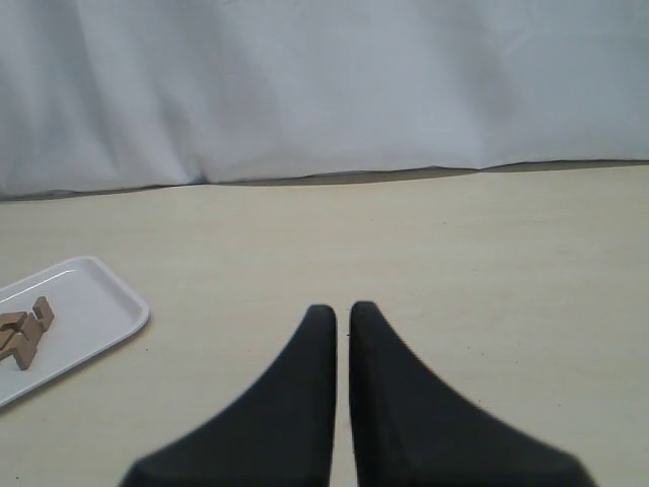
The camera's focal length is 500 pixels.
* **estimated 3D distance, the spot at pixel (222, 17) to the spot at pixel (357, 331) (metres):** 0.627
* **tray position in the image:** (86, 304)
